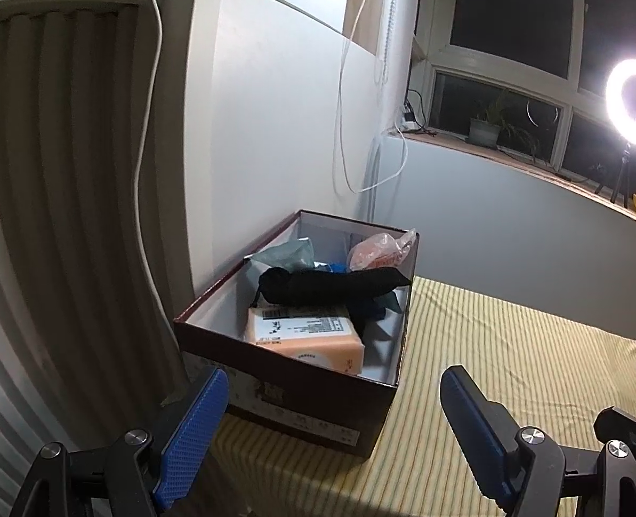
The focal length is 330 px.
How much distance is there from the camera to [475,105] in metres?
1.270

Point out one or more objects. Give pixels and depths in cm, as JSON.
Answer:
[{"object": "potted plant", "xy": [488, 127], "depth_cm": 119.1}, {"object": "bench", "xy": [501, 365], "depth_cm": 36.1}]

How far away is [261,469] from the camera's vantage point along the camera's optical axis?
0.244 meters

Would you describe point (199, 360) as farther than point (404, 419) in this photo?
No

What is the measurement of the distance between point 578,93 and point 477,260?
3.631ft

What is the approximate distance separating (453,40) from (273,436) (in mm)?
1620

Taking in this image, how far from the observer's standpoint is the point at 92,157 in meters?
0.275

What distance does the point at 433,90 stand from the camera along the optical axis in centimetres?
132.4

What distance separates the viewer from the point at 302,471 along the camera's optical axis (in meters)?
0.238

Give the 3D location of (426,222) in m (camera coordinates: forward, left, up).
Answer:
(0.847, -0.291, 0.100)

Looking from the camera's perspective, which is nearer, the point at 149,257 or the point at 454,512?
the point at 454,512

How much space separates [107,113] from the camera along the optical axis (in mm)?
268

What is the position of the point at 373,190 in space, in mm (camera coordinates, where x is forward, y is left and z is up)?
(871, -150, 186)

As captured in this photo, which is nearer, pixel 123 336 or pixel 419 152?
pixel 123 336

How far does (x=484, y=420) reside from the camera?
73 mm

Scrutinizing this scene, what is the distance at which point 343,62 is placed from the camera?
0.496 m

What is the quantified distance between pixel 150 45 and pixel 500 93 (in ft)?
4.892

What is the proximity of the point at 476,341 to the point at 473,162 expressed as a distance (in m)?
0.518
